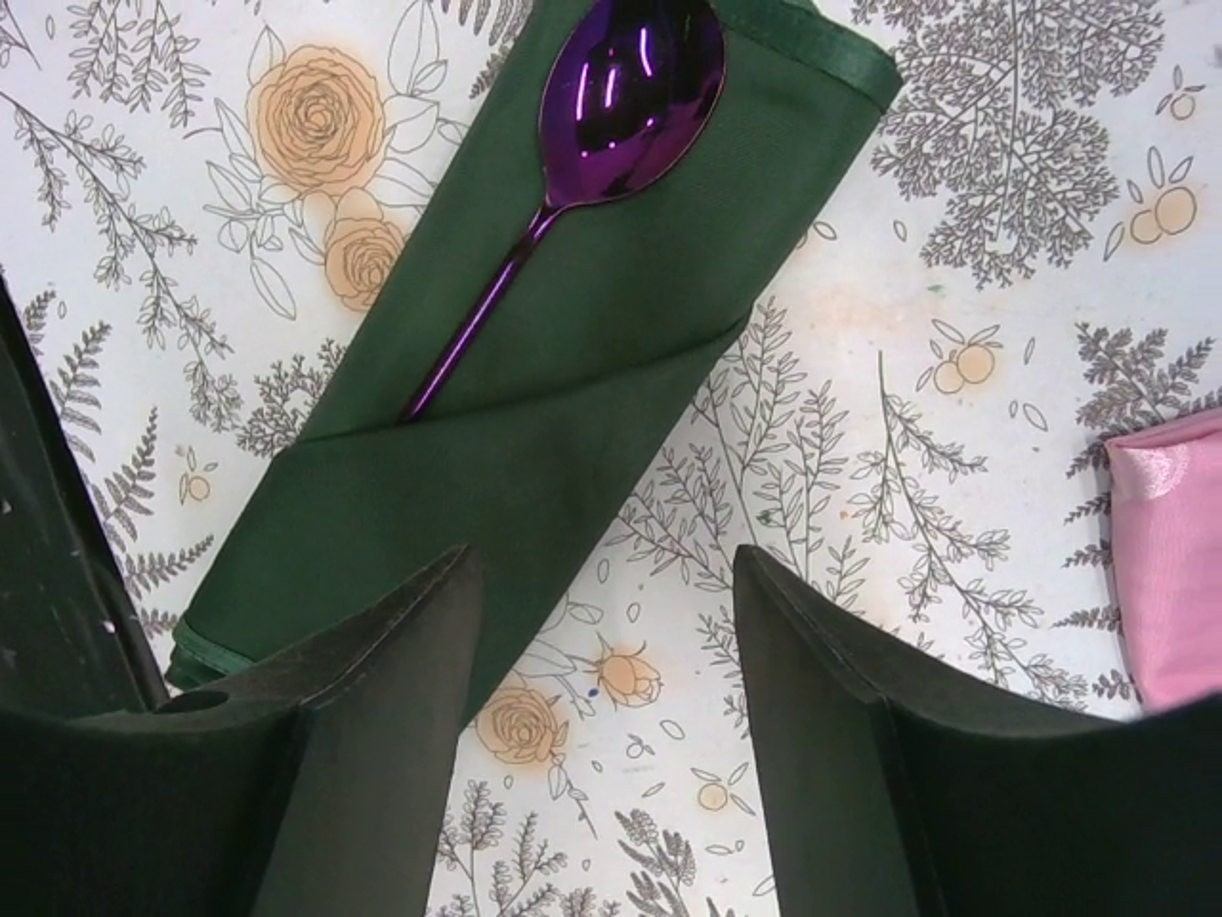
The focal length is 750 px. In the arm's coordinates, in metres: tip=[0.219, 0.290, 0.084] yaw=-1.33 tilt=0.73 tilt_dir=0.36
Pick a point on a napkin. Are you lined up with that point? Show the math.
Napkin: at (520, 467)
Going straight down, the gripper lands at: (628, 510)
Gap right in the image ≈ -0.028 m
Gap up in the image ≈ 0.012 m
Image right, in the arm's axes = (cos(yaw), sin(yaw)) = (cos(-1.33), sin(-1.33)) = (0.238, -0.971)
Image up, in the arm's axes = (-sin(yaw), cos(yaw)) = (0.971, 0.238)
Move = gap right × image right + gap up × image up = -0.028 × (0.238, -0.971) + 0.012 × (0.971, 0.238) = (0.005, 0.030) m
Target = tip + move = (0.219, 0.290) + (0.005, 0.030) = (0.224, 0.320) m
Length of the move = √(0.005² + 0.030²) = 0.030 m
Lined up (within 0.02 m)? 0.030 ≥ 0.02, so no
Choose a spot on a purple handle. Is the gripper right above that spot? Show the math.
Purple handle: at (545, 214)
Going straight down, the gripper lands at: (628, 510)
Gap right in the image ≈ -0.022 m
Gap up in the image ≈ 0.075 m
Image right, in the arm's axes = (cos(yaw), sin(yaw)) = (cos(-1.33), sin(-1.33)) = (0.238, -0.971)
Image up, in the arm's axes = (-sin(yaw), cos(yaw)) = (0.971, 0.238)
Move = gap right × image right + gap up × image up = -0.022 × (0.238, -0.971) + 0.075 × (0.971, 0.238) = (0.068, 0.039) m
Target = tip + move = (0.219, 0.290) + (0.068, 0.039) = (0.287, 0.329) m
Length of the move = √(0.068² + 0.039²) = 0.078 m
Lined up (within 0.02 m)? 0.078 ≥ 0.02, so no
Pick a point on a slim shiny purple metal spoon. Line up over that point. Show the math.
Slim shiny purple metal spoon: at (638, 71)
Going straight down, the gripper lands at: (628, 510)
Gap right in the image ≈ 0.003 m
Gap up in the image ≈ 0.105 m
Image right, in the arm's axes = (cos(yaw), sin(yaw)) = (cos(-1.33), sin(-1.33)) = (0.238, -0.971)
Image up, in the arm's axes = (-sin(yaw), cos(yaw)) = (0.971, 0.238)
Move = gap right × image right + gap up × image up = 0.003 × (0.238, -0.971) + 0.105 × (0.971, 0.238) = (0.103, 0.022) m
Target = tip + move = (0.219, 0.290) + (0.103, 0.022) = (0.322, 0.312) m
Length of the move = √(0.103² + 0.022²) = 0.105 m
Lined up before the move (within 0.02 m)? 0.105 ≥ 0.02, so no
